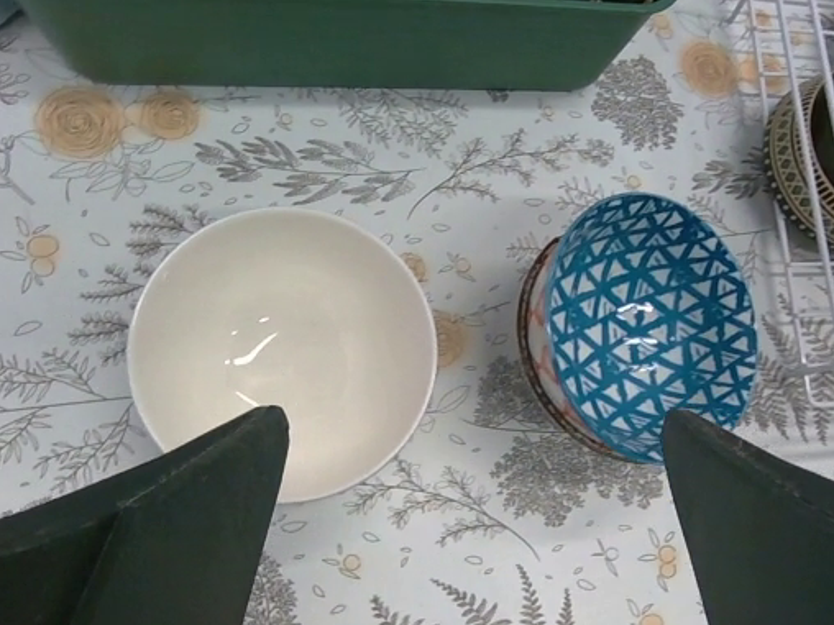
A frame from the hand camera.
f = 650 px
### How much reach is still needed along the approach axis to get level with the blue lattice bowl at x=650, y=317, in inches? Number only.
5.5

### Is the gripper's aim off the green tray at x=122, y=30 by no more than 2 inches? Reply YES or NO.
NO.

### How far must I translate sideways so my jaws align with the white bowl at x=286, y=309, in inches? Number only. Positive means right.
-3.5

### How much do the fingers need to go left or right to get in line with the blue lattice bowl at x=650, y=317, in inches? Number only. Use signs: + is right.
+3.4

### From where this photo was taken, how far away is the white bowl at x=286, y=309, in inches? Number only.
11.8

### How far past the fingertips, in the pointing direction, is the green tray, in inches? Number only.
7.7

